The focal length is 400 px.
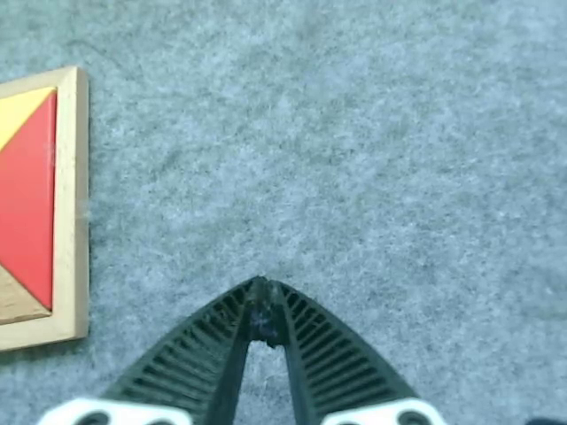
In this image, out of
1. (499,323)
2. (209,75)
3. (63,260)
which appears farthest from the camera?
(209,75)

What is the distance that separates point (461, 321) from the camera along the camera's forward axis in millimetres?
135

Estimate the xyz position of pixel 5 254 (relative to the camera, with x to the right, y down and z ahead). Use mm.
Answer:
(-114, 17, 159)

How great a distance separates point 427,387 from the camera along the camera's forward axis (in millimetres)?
131

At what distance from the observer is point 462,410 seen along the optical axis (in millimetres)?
128

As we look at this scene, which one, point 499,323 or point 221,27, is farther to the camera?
point 221,27

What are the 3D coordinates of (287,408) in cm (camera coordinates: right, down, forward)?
(-0.2, 6.6, 13.5)

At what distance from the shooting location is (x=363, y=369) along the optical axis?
0.087 m

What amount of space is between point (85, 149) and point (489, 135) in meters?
0.165

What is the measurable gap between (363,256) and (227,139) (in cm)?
7.4

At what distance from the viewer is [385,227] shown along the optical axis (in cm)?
14.7

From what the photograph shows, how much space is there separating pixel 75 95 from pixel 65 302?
0.090 metres

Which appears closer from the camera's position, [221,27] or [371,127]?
[371,127]

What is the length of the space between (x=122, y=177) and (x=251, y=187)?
57 millimetres

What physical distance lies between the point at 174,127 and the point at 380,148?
0.289 feet

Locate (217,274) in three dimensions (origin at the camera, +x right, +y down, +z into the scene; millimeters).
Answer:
(-29, 23, 152)

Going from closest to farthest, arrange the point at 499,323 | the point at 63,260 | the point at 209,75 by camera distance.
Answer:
the point at 499,323
the point at 63,260
the point at 209,75

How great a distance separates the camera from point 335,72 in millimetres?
168

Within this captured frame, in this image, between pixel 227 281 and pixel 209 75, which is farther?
pixel 209 75

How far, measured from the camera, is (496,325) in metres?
0.133

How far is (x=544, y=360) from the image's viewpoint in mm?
128

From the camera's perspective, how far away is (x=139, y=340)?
15.0 cm

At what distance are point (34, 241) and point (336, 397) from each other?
0.138 m
